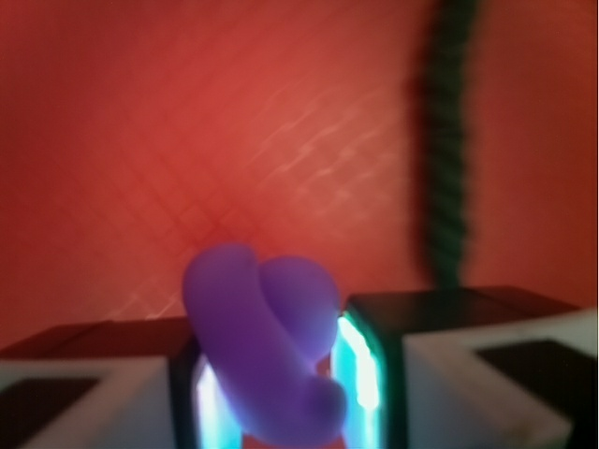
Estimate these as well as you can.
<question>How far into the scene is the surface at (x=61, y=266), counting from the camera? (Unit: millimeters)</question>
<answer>87 mm</answer>
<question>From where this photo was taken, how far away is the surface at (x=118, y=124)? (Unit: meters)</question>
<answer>0.084 m</answer>
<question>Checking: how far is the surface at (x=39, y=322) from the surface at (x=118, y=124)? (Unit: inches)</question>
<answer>2.5 in</answer>
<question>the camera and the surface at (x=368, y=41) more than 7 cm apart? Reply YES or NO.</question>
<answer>YES</answer>
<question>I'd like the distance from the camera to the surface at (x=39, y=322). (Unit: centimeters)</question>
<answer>8.8 cm</answer>
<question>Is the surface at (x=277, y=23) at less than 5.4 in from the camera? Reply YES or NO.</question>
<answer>YES</answer>
